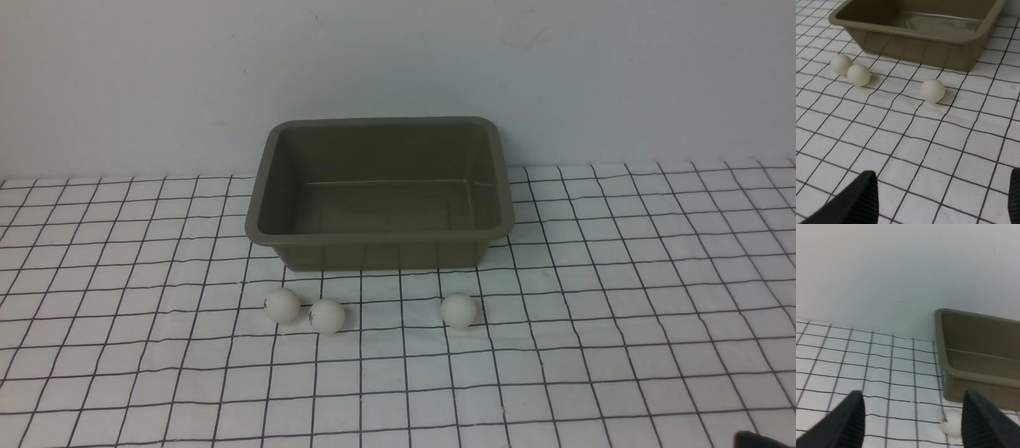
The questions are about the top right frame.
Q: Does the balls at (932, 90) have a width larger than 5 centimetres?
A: No.
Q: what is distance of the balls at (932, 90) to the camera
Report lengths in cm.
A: Approximately 43.6 centimetres.
